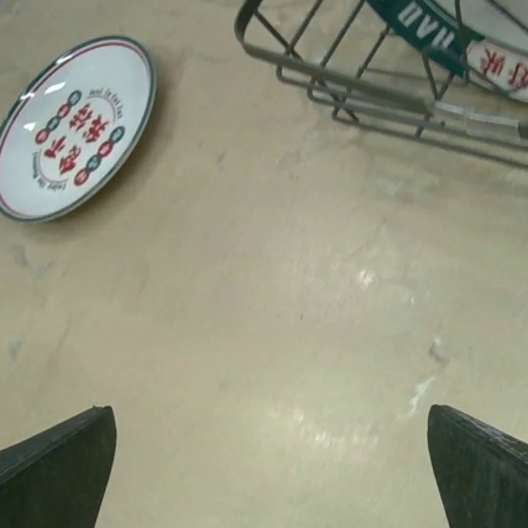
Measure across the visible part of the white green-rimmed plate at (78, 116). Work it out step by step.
Physical span ≈ 19.9 cm
Opposite edges: (6, 214), (137, 43)
Span in pixels = √((137 − 6)² + (214 − 43)²) = 215 px
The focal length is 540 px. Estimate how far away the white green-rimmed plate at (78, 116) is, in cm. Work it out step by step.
Distance from the camera = focal length × physical span / span in pixels = 540 × 19.9 / 215 = 50.0 cm
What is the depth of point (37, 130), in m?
0.539
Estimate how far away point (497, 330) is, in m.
0.281
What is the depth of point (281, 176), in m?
0.384
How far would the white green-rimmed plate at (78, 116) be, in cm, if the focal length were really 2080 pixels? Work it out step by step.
Distance from the camera = focal length × physical span / span in pixels = 2080 × 19.9 / 215 = 192.5 cm
